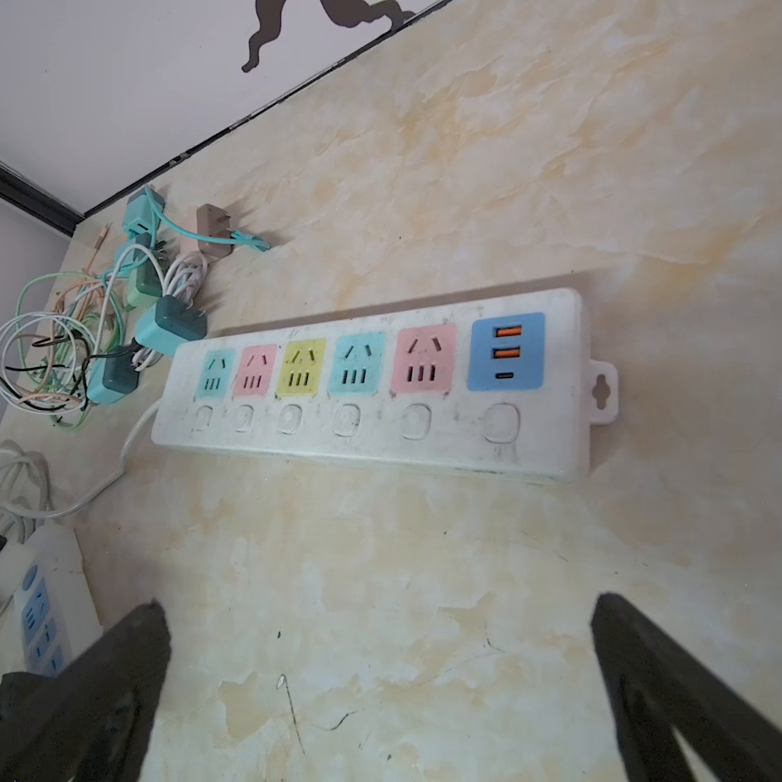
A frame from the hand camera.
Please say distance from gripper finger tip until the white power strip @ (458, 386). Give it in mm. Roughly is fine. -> 126
